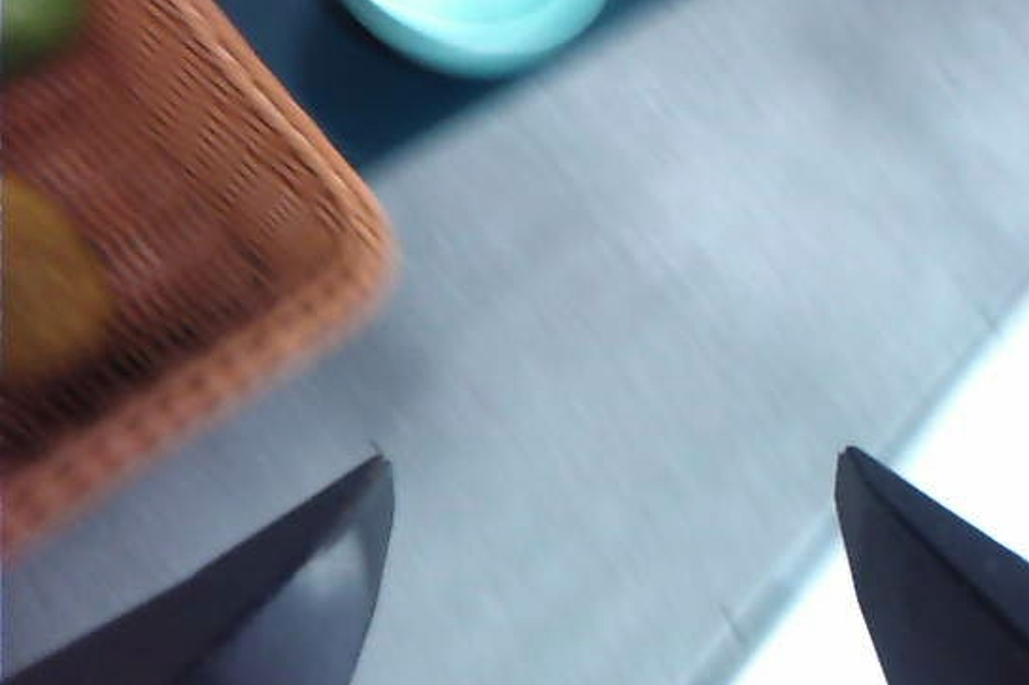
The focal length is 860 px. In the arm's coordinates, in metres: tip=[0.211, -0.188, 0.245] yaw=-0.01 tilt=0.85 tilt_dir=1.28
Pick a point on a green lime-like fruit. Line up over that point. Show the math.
Green lime-like fruit: at (44, 4)
Where the gripper would land: (441, 607)
Offset right in the image ≈ -0.158 m
Offset up in the image ≈ 0.183 m
Image right, in the arm's axes = (cos(yaw), sin(yaw)) = (cos(-0.01), sin(-0.01)) = (1.000, -0.010)
Image up, in the arm's axes = (-sin(yaw), cos(yaw)) = (0.010, 1.000)
Move = offset right × image right + offset up × image up = -0.158 × (1.000, -0.010) + 0.183 × (0.010, 1.000) = (-0.156, 0.185) m
Target = tip + move = (0.211, -0.188) + (-0.156, 0.185) = (0.055, -0.003) m
Distance to move = √((-0.156)² + 0.185²) = 0.242 m
Lined up to begin with (within 0.02 m)? 0.242 ≥ 0.02, so no
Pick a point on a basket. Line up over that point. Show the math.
Basket: at (240, 240)
Where the gripper would land: (441, 607)
Offset right in the image ≈ -0.089 m
Offset up in the image ≈ 0.127 m
Image right, in the arm's axes = (cos(yaw), sin(yaw)) = (cos(-0.01), sin(-0.01)) = (1.000, -0.010)
Image up, in the arm's axes = (-sin(yaw), cos(yaw)) = (0.010, 1.000)
Move = offset right × image right + offset up × image up = -0.089 × (1.000, -0.010) + 0.127 × (0.010, 1.000) = (-0.088, 0.128) m
Target = tip + move = (0.211, -0.188) + (-0.088, 0.128) = (0.123, -0.060) m
Distance to move = √((-0.088)² + 0.128²) = 0.155 m
Lined up to begin with (within 0.02 m)? 0.155 ≥ 0.02, so no
